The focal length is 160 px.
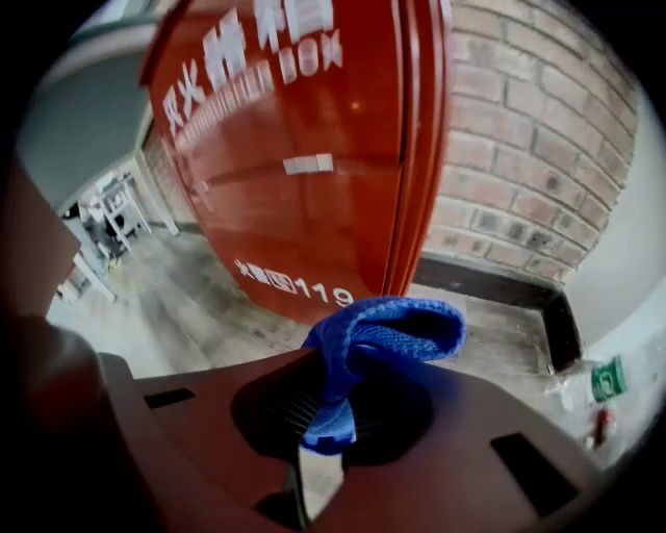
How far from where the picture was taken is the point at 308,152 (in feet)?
0.283

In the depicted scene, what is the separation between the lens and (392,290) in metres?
0.148

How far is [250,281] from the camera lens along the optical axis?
0.952 ft

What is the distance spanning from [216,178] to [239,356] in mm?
364

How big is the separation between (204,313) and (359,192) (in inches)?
21.72

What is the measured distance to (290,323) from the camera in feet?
1.157

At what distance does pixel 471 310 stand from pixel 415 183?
40.0 cm

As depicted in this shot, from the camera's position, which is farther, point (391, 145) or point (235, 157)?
point (235, 157)

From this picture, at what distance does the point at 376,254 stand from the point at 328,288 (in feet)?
0.284

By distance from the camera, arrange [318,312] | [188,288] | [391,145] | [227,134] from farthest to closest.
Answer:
1. [188,288]
2. [318,312]
3. [227,134]
4. [391,145]

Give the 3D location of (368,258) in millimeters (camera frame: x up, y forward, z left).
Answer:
(7, 132, -28)

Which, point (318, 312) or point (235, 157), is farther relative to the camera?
point (318, 312)

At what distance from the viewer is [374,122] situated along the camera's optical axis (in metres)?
0.062

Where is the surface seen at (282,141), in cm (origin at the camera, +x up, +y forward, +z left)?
(8.3, 8.5, 3.5)

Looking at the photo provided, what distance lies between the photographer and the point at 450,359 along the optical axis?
0.828 feet

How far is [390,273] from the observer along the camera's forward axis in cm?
13.3

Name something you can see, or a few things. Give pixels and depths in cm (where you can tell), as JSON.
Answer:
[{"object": "box", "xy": [311, 156], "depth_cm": 8.8}, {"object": "cloth", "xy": [380, 338]}]

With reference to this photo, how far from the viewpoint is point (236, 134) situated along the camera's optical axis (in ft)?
0.289
